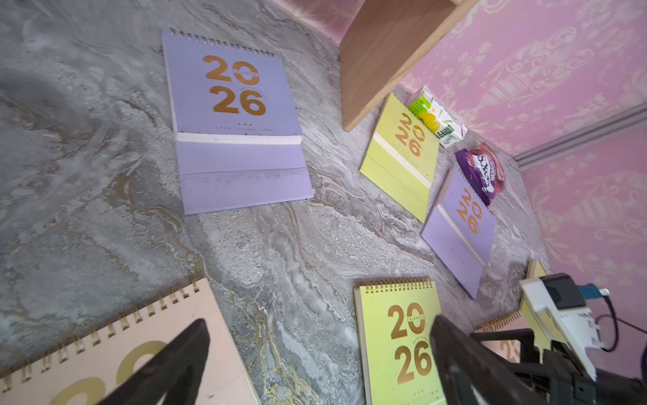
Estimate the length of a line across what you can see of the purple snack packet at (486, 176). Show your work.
Real span ≈ 11.7 cm
Endpoints: (471, 151), (497, 194)
Apparent span = √((497 - 471)² + (194 - 151)²) = 50 px
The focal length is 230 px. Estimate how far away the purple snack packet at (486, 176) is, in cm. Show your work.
Depth = focal length × real span / apparent span = 230 × 11.7 / 50 = 53.8 cm
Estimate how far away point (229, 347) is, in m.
0.199
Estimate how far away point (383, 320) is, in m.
0.285
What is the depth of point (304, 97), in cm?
36.2
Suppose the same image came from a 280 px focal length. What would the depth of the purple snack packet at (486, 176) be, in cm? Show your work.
Depth = focal length × real span / apparent span = 280 × 11.7 / 50 = 65.5 cm
